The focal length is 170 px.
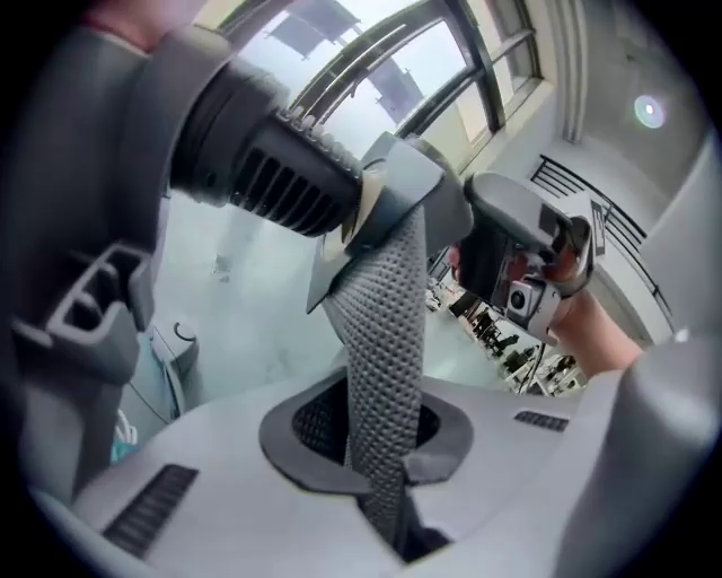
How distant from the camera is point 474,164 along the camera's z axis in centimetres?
170.7

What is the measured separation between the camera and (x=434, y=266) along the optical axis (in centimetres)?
252.4
